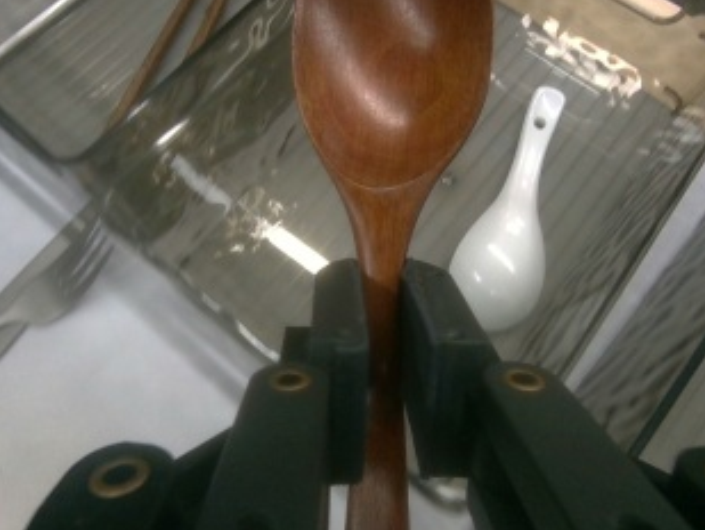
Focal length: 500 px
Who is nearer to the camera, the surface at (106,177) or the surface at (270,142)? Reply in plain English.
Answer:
Measured from the camera, the closer of the surface at (106,177) and the surface at (270,142) is the surface at (106,177).
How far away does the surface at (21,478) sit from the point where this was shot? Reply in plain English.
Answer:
In this image, the depth of the surface at (21,478) is roughly 20 cm.
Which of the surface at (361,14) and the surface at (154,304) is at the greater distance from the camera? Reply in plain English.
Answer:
Between the surface at (361,14) and the surface at (154,304), the object deeper in the scene is the surface at (154,304).
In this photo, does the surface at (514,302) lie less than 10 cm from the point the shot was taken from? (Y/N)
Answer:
N
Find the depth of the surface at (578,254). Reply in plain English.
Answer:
The surface at (578,254) appears at a camera distance of 25 cm.
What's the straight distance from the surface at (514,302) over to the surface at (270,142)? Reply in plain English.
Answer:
The surface at (514,302) and the surface at (270,142) are 14 cm apart.
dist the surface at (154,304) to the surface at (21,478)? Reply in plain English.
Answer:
Going straight from the surface at (154,304) to the surface at (21,478) covers 9 cm.
